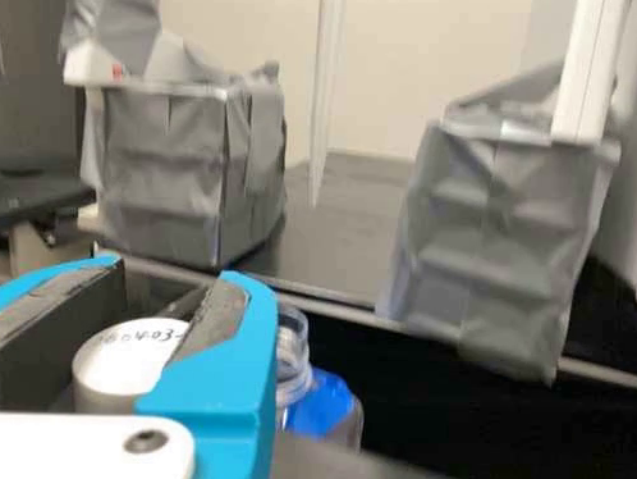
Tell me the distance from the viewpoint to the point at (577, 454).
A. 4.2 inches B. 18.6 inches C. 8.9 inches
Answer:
B.
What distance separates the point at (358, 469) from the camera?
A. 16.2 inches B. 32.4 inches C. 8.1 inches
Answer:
C.
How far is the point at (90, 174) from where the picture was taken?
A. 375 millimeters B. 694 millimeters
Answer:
A.
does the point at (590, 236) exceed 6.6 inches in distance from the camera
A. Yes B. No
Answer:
A.
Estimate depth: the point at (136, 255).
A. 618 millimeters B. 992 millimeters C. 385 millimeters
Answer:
C.
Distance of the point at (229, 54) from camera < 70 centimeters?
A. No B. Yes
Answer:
A.
